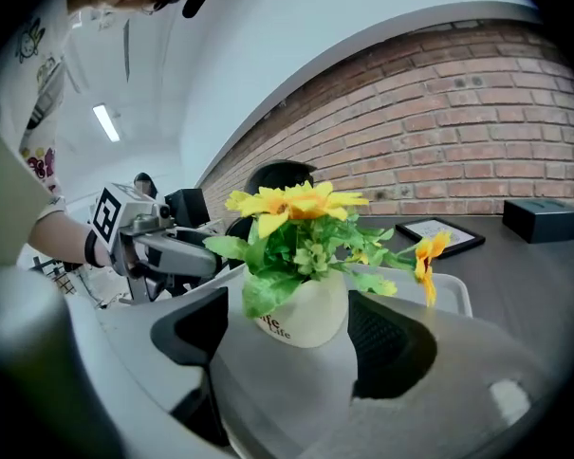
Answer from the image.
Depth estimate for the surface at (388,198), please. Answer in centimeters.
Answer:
47.3 cm
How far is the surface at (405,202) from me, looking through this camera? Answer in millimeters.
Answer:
430 mm
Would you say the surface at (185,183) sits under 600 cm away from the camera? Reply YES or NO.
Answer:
YES
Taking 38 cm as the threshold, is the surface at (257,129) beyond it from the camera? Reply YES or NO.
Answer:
YES
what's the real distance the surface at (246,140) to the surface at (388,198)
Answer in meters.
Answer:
1.043 m
